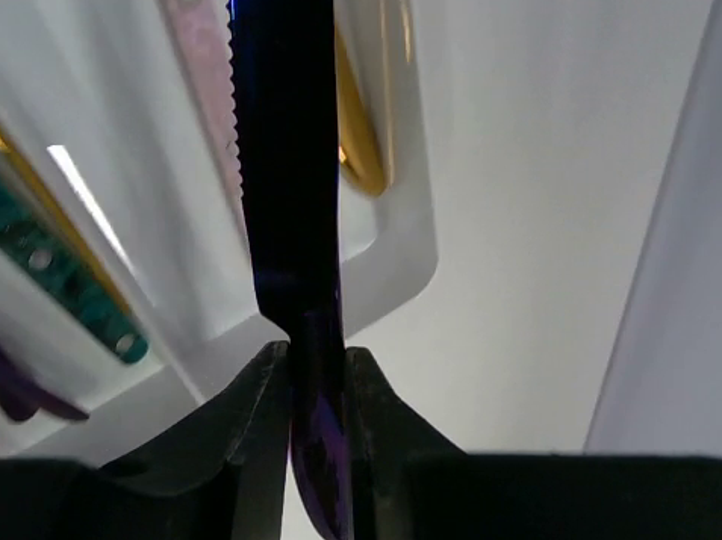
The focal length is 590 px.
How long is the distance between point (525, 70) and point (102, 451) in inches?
8.75

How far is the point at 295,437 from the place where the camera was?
0.485ft

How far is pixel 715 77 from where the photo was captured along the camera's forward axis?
33.3 cm

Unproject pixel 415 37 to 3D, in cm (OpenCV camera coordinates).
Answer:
(1.8, -7.9, 20.4)

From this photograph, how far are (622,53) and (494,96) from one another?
0.252ft

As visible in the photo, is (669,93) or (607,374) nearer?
(669,93)

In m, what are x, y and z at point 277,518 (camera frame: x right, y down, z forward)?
(-0.017, 0.049, 0.115)

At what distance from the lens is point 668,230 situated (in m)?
0.412

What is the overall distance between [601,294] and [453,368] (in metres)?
0.130

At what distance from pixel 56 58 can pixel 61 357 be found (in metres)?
0.098

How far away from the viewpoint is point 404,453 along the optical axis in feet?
0.259

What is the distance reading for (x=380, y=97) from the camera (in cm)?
19.6

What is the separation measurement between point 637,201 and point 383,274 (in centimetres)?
20.6

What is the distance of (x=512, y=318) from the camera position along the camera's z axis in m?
0.361

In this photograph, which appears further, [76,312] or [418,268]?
[418,268]

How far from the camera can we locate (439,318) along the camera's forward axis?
0.317 metres

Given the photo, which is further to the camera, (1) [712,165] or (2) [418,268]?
(1) [712,165]

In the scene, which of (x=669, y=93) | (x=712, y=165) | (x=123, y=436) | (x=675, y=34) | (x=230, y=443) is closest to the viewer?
(x=230, y=443)

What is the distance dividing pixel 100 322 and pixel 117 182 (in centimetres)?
4.7

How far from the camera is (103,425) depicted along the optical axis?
21.2 centimetres

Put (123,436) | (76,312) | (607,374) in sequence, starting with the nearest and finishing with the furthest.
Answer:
(76,312), (123,436), (607,374)

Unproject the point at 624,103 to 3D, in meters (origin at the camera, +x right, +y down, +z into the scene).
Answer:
(0.130, -0.082, 0.298)

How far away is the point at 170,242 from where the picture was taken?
0.633 ft
